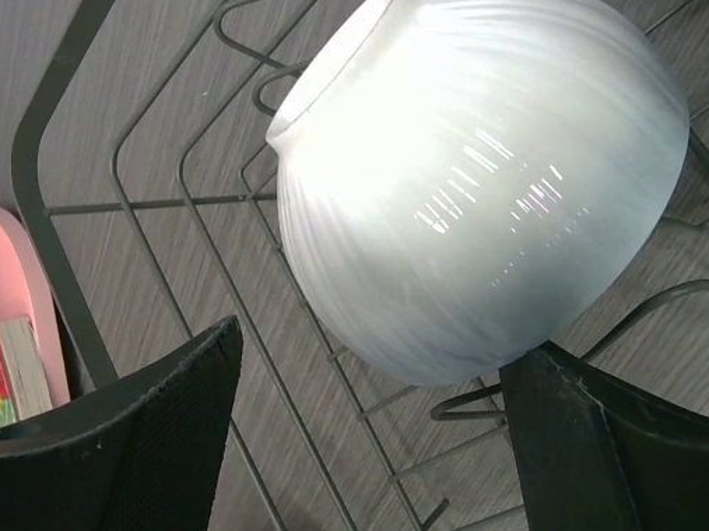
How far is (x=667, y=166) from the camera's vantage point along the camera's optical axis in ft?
0.350

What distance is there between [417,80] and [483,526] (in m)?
0.208

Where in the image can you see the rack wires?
(122, 210)

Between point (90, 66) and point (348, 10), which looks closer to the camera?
point (348, 10)

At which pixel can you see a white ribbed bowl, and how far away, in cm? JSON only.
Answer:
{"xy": [477, 175], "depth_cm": 10.6}

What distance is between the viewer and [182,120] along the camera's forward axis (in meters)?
0.332

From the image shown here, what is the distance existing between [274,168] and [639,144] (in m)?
0.213

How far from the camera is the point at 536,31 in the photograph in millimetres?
109

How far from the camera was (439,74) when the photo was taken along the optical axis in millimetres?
110

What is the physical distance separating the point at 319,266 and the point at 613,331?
0.434 ft

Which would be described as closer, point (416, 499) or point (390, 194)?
point (390, 194)

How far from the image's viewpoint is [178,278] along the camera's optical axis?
352mm

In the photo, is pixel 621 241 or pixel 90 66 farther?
pixel 90 66

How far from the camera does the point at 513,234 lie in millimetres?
105

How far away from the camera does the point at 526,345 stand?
0.378 ft

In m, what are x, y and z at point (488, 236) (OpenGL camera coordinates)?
(0.026, 0.006, -0.106)

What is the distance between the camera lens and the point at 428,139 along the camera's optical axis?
0.359 ft

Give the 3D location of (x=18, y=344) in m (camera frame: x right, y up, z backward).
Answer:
(-0.237, -0.056, -0.401)
